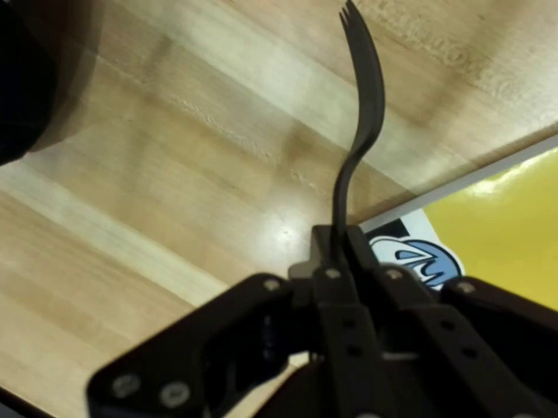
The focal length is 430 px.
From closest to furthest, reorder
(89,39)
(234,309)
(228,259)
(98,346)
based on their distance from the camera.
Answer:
(234,309), (89,39), (228,259), (98,346)

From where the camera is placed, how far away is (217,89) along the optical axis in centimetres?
20.2

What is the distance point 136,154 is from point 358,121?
11.5 cm

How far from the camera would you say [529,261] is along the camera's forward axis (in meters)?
0.201

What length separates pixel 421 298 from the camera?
0.378 ft

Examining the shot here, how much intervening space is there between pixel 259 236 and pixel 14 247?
160 millimetres

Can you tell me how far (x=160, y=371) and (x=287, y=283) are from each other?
0.046 meters

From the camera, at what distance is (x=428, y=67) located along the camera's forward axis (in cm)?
18.4

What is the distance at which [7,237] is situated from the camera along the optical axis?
261 millimetres

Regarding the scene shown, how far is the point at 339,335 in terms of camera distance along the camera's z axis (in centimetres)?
9.2

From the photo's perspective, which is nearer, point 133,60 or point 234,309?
point 234,309

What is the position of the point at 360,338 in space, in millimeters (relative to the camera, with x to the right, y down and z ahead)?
(17, 28, 91)

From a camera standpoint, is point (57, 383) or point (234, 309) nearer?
point (234, 309)

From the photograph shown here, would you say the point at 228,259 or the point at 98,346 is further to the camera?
the point at 98,346

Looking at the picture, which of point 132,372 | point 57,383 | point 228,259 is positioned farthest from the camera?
point 57,383

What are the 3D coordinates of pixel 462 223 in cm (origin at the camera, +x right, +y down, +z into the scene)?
(8.4, 0.7, 19.8)

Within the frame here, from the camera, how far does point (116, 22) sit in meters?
0.195

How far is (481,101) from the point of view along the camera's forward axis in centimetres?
18.7

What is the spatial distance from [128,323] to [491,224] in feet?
0.726

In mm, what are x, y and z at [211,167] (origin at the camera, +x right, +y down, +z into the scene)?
(-35, -22, 219)

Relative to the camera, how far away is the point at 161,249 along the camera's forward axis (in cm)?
24.6

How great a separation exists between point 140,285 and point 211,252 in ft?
0.182

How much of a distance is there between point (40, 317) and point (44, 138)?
133 mm
